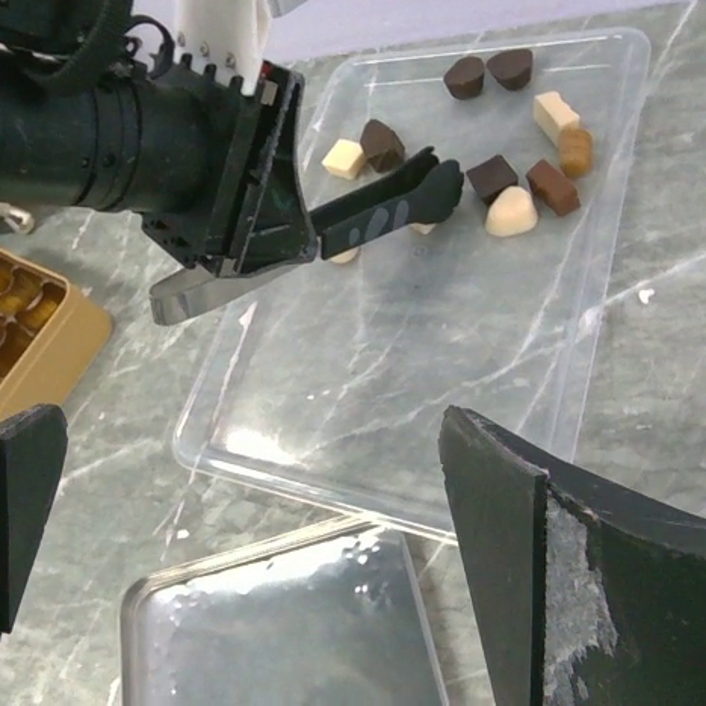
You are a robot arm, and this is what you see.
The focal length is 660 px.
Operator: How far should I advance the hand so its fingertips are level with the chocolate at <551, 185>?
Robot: 26.0 cm
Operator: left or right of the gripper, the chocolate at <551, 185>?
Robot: Right
